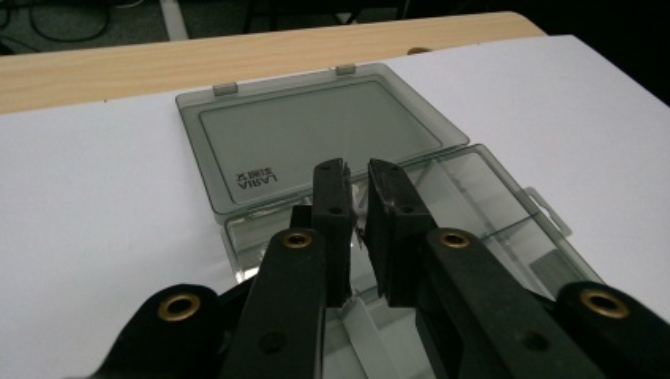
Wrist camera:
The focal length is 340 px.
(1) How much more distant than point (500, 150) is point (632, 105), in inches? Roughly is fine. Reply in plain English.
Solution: How much farther point (632, 105) is than point (500, 150) from the camera: 4 in.
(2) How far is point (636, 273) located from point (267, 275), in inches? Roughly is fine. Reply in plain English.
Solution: The estimated distance from point (267, 275) to point (636, 273) is 13 in.
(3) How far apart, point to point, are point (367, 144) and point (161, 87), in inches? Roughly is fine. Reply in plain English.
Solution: The distance separating point (367, 144) and point (161, 87) is roughly 7 in.
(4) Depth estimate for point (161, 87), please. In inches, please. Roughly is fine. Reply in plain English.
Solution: The depth of point (161, 87) is 12 in.
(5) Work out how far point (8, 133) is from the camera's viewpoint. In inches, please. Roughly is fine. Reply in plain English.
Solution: From the lens, point (8, 133) is about 9 in away.
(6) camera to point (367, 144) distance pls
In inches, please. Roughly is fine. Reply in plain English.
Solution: The camera sees point (367, 144) at a depth of 11 in.
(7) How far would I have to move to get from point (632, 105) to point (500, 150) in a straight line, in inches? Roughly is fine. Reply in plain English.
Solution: Going straight from point (632, 105) to point (500, 150) covers 9 in.
